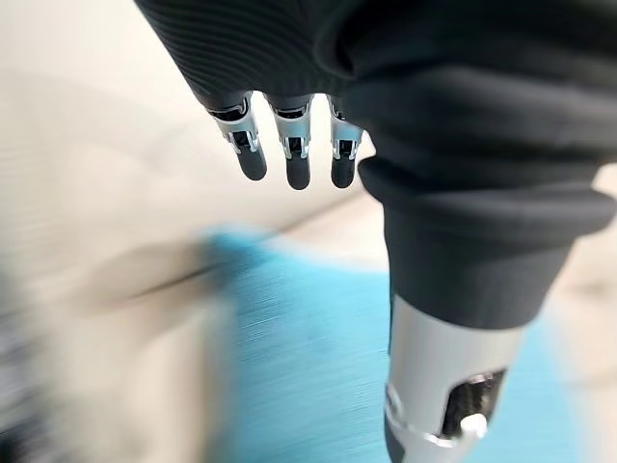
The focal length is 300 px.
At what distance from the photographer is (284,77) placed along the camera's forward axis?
0.077 metres

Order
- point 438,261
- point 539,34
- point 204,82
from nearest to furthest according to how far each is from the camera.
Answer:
point 539,34 → point 438,261 → point 204,82

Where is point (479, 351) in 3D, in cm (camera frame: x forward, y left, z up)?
(6.4, -3.5, -2.2)

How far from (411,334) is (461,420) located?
2.4 cm

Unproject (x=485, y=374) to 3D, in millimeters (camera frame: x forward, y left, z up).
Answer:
(66, -37, -28)

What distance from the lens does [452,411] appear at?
7.1 cm

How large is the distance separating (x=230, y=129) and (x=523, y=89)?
127 millimetres

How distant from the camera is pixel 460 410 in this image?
70mm

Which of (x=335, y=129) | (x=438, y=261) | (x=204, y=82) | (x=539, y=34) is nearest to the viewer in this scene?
(x=539, y=34)

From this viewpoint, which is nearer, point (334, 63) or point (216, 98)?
point (334, 63)

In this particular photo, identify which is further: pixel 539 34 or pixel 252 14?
pixel 252 14

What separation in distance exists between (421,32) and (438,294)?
0.151ft

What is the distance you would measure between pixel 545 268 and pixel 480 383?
29 mm

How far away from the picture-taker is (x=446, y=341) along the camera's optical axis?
0.065m

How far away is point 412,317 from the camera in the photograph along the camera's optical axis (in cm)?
6.9

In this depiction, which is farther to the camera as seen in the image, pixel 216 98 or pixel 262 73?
pixel 216 98

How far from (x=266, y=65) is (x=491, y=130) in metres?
0.055

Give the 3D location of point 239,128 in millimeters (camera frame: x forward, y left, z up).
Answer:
(144, 36, 57)

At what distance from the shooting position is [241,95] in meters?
0.115

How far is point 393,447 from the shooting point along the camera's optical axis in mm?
85

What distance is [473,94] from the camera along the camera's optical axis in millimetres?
44

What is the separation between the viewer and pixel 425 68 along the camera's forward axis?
0.154ft
